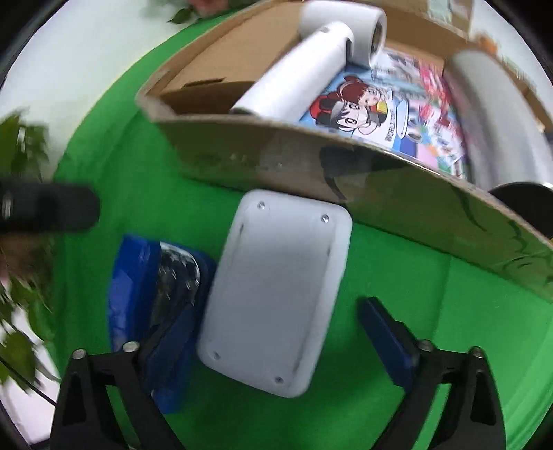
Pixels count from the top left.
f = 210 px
The range from the camera to the spot at column 221, row 194 is 181 mm.
Relative to the camera, the spot at column 323, row 386 sits at a depth of 127 mm.
Seen from the camera, the spot at column 210, row 378 lies at a depth of 140 mm.
Out of the spot at column 108, row 346 and the spot at column 384, row 87, closest to the camera is the spot at column 384, row 87.
Seen from the camera, the spot at column 197, row 415 lies at a depth of 132 mm.
